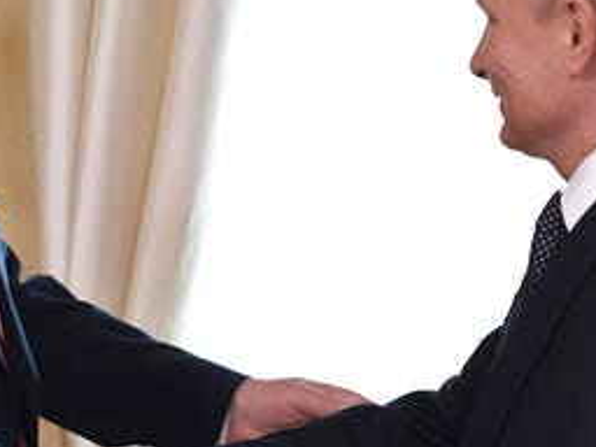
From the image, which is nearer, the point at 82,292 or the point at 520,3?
the point at 520,3

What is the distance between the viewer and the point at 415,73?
11.9ft

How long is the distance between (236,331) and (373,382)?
27cm

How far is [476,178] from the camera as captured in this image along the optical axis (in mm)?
3601

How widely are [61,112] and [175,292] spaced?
1.25 ft

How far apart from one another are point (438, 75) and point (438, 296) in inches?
14.9

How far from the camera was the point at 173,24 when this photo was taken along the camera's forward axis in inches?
148

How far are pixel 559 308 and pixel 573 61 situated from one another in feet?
0.83

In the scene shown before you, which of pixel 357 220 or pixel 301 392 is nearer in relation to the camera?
pixel 301 392

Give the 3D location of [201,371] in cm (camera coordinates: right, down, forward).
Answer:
(-14, 22, 310)

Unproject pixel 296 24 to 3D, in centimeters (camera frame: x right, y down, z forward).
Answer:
(0, -35, 370)

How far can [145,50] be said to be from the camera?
377 cm

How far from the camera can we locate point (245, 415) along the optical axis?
10.1 feet

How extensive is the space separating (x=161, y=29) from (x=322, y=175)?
39 centimetres

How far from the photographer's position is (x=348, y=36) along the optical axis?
3676mm

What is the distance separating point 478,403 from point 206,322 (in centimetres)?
160

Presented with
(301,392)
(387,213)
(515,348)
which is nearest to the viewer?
(515,348)

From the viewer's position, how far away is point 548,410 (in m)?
2.11

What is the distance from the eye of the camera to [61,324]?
10.2ft

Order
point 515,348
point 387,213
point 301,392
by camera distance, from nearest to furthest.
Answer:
1. point 515,348
2. point 301,392
3. point 387,213

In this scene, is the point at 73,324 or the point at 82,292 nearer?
the point at 73,324

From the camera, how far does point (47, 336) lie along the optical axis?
3.09 m

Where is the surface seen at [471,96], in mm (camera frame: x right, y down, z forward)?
(293, -215, 3604)
